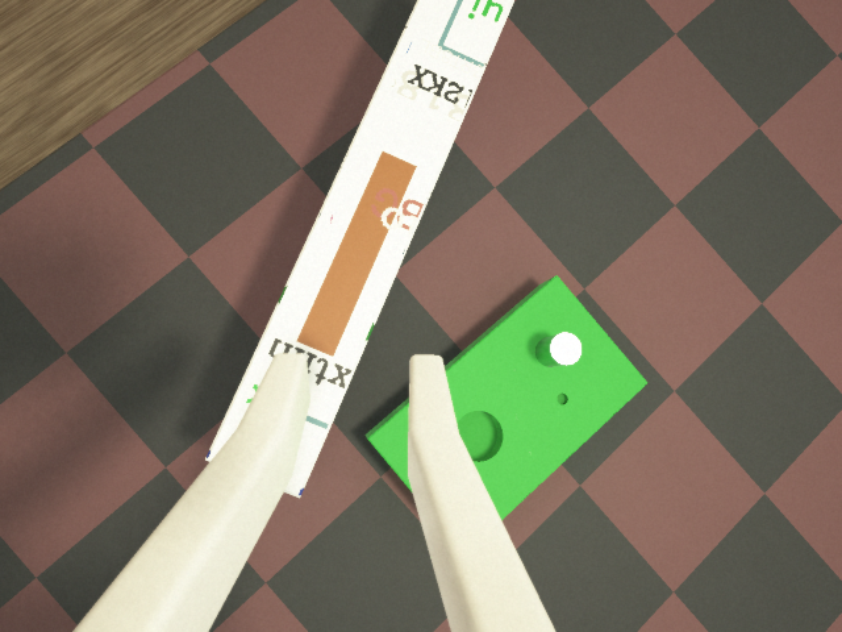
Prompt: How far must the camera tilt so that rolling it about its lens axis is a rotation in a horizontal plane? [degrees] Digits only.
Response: 10

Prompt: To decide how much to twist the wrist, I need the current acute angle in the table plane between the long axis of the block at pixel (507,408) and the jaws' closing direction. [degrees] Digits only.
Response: 41

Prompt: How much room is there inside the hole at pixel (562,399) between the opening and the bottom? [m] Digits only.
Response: 0.003

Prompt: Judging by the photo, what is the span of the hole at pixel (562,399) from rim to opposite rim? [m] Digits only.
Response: 0.004

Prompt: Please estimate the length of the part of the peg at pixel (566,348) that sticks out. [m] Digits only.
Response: 0.017

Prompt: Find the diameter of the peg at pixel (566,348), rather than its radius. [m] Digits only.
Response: 0.011

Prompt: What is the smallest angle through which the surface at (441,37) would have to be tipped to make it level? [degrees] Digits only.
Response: 0

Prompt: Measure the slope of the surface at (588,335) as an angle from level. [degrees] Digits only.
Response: 0

